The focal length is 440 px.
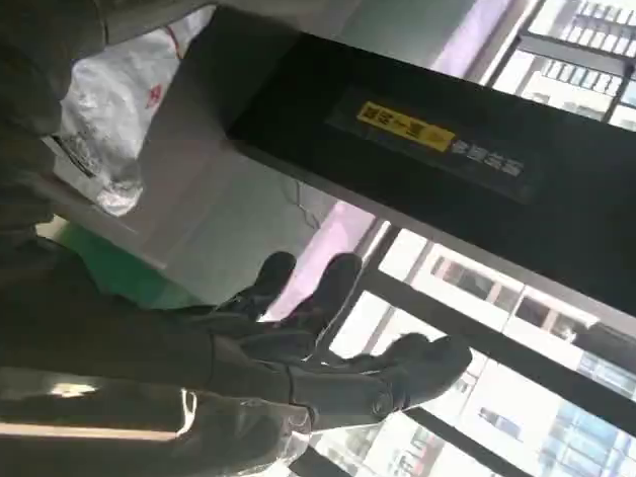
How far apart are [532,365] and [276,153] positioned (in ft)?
7.27

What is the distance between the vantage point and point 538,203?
1.102 feet

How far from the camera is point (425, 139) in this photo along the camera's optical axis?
39.7 cm

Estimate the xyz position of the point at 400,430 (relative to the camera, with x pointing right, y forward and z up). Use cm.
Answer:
(45.1, 233.9, -104.6)

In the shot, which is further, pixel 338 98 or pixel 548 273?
pixel 338 98

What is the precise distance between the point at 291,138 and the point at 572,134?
0.850 ft

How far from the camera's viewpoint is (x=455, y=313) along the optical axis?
2432 mm

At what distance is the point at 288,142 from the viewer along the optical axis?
447mm

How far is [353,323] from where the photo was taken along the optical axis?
8.677 ft

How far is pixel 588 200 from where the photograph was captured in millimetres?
321

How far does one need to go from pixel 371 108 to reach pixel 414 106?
1.70 inches

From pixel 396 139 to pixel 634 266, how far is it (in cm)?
22.1

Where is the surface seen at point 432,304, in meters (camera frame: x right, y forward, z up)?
(0.669, 2.491, -0.382)

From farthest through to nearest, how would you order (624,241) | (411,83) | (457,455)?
(457,455), (411,83), (624,241)

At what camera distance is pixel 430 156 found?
0.39m

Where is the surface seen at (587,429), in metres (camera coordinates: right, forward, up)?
(1.311, 2.006, -0.932)

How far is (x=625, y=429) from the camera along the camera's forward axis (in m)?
1.93

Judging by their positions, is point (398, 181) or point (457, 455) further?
point (457, 455)

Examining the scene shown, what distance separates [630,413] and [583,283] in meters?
2.23

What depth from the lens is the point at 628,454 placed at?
190.5 cm

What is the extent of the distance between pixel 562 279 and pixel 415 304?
7.466ft

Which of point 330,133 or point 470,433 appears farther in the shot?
point 470,433

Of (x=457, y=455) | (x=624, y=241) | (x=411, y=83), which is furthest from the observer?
(x=457, y=455)
